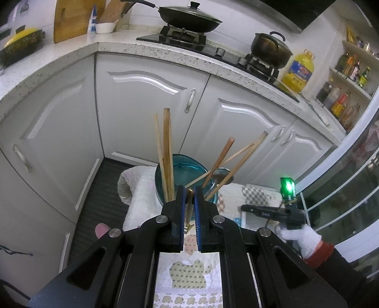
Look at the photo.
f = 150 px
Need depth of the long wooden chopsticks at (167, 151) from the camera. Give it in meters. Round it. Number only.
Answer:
0.24
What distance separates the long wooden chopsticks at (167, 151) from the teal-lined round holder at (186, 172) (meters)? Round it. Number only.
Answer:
0.09
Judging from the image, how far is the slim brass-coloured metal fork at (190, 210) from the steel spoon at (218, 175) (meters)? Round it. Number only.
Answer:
0.16
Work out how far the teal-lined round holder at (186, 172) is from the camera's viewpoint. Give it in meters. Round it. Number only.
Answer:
0.31
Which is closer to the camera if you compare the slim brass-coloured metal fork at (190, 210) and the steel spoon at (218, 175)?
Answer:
slim brass-coloured metal fork
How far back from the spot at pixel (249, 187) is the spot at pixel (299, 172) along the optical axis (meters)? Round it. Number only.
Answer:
0.39
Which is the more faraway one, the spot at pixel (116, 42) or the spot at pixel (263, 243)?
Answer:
spot at pixel (116, 42)
